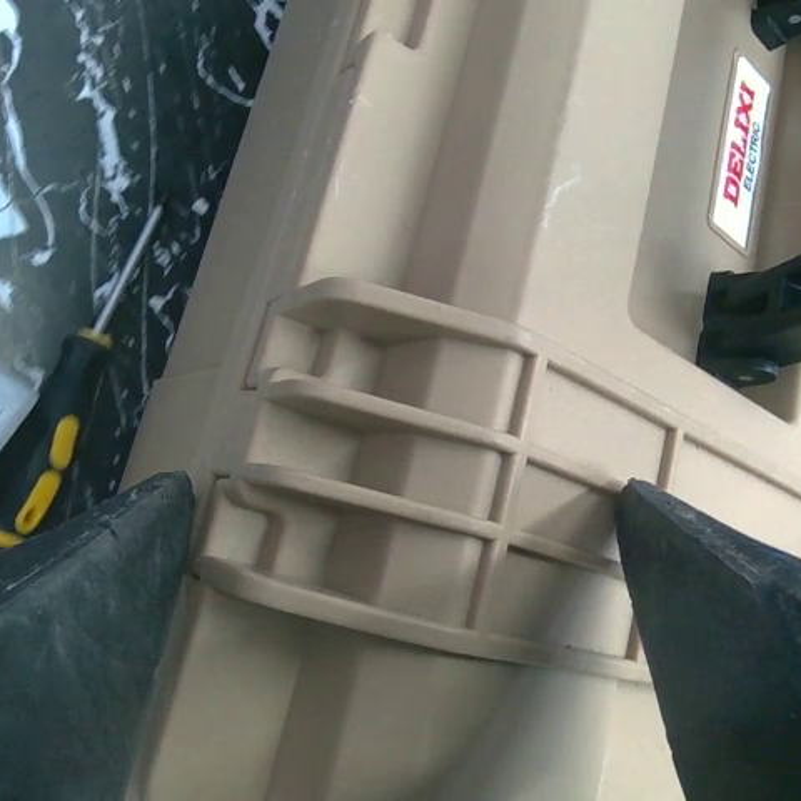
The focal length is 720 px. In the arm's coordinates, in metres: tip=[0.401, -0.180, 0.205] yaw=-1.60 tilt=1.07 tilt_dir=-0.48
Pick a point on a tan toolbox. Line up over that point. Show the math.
Tan toolbox: pixel (429, 382)
Where the gripper would land: (402, 493)
Error right in the picture ~ -0.002 m
Error up in the picture ~ 0.023 m
Picture right, in the arm's axes = (cos(yaw), sin(yaw)) = (cos(-1.60), sin(-1.60)) = (-0.029, -1.000)
Picture up, in the arm's axes = (-sin(yaw), cos(yaw)) = (1.000, -0.029)
Move = error right * picture right + error up * picture up = -0.002 * (-0.029, -1.000) + 0.023 * (1.000, -0.029) = (0.023, 0.001) m
New position = tip + move = (0.401, -0.180) + (0.023, 0.001) = (0.424, -0.179) m
Distance to move = sqrt(0.023**2 + 0.001**2) = 0.023 m
Lined up to begin with (within 0.02 m)? 0.023 >= 0.02, so no
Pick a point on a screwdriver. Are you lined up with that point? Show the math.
Screwdriver: pixel (22, 476)
Where the gripper would land: (402, 493)
Error right in the picture ~ -0.041 m
Error up in the picture ~ -0.003 m
Picture right, in the arm's axes = (cos(yaw), sin(yaw)) = (cos(-1.60), sin(-1.60)) = (-0.029, -1.000)
Picture up, in the arm's axes = (-sin(yaw), cos(yaw)) = (1.000, -0.029)
Move = error right * picture right + error up * picture up = -0.041 * (-0.029, -1.000) + (-0.003) * (1.000, -0.029) = (-0.002, 0.041) m
New position = tip + move = (0.401, -0.180) + (-0.002, 0.041) = (0.399, -0.139) m
Distance to move = sqrt((-0.002)**2 + 0.041**2) = 0.041 m
Lined up (within 0.02 m)? 0.041 >= 0.02, so no
